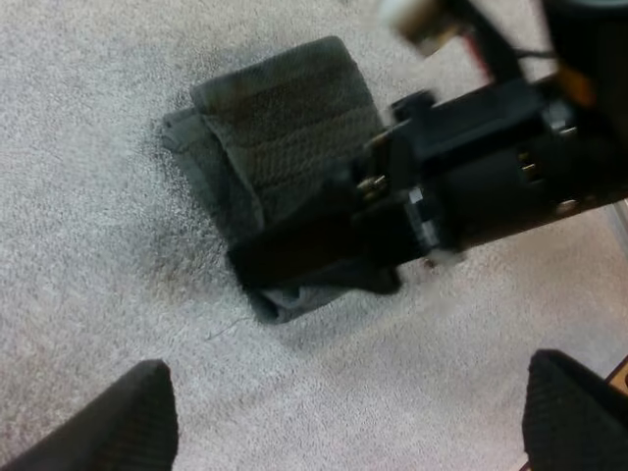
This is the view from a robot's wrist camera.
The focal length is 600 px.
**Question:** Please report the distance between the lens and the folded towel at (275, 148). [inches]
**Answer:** That's 13.8 inches.

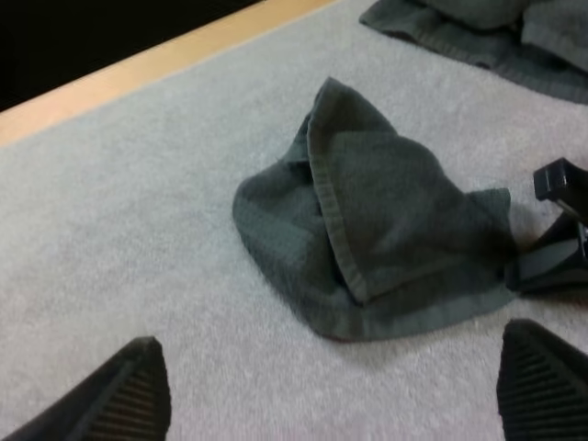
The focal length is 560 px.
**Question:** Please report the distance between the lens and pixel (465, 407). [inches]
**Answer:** That's 14.4 inches.

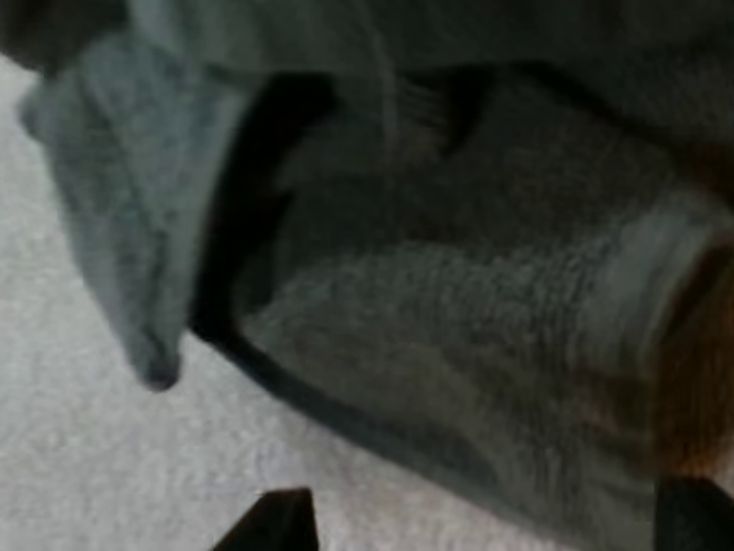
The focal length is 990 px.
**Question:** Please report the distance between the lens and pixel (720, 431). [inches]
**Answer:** That's 7.9 inches.

